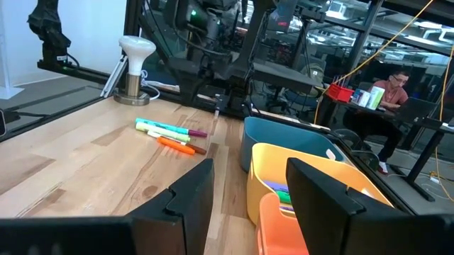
The markers located at column 169, row 134 sits 50 cm from the camera.
To bring the tool in line with the markers located at column 169, row 134, nudge it left.
